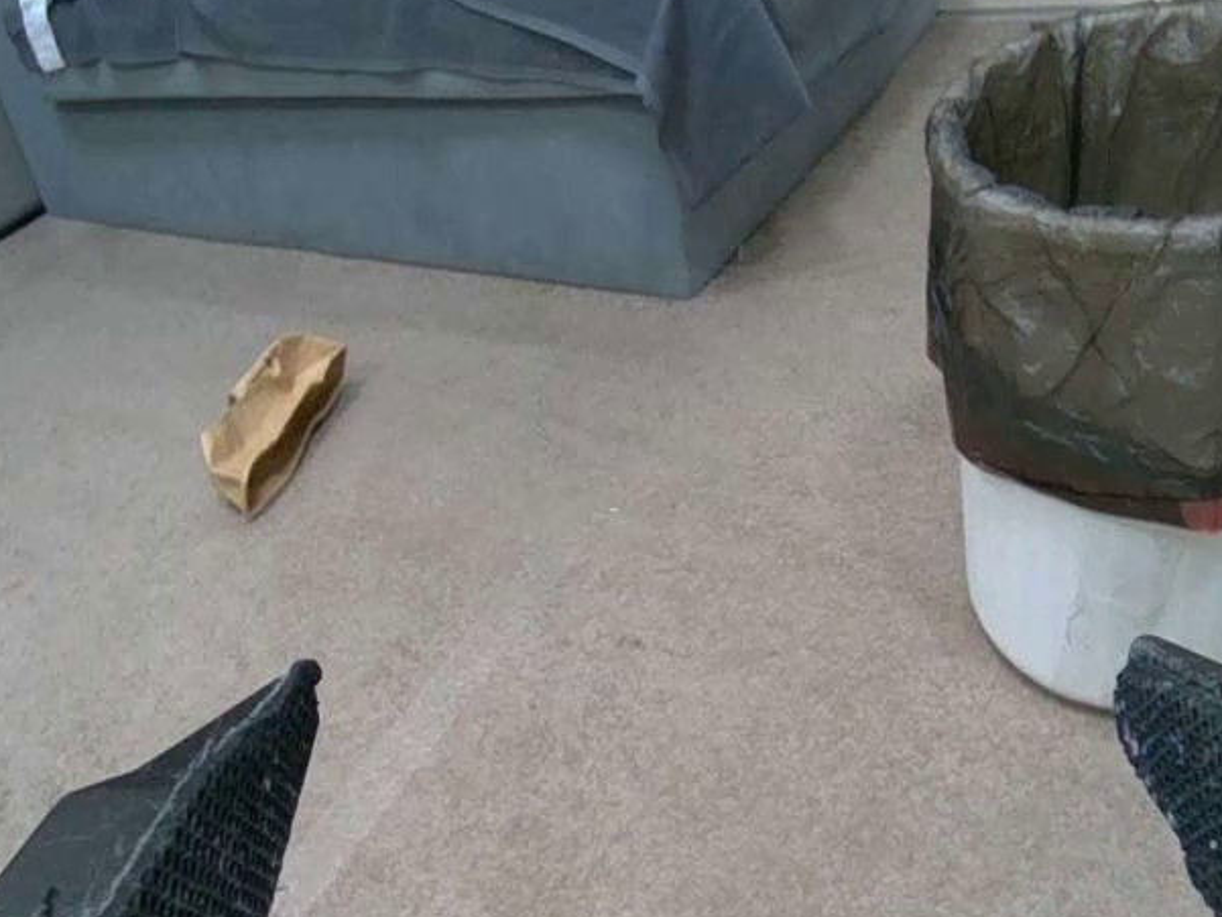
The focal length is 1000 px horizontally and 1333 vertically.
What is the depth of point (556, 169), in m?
1.149
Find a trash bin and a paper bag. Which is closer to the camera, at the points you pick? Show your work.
Trash bin: at (1139, 590), depth ~ 58.5 cm
Paper bag: at (267, 419), depth ~ 106.2 cm
Compare the depths: 58.5 < 106.2
Closer to the camera: trash bin
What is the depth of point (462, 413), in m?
1.065
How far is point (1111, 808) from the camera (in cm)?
59.9
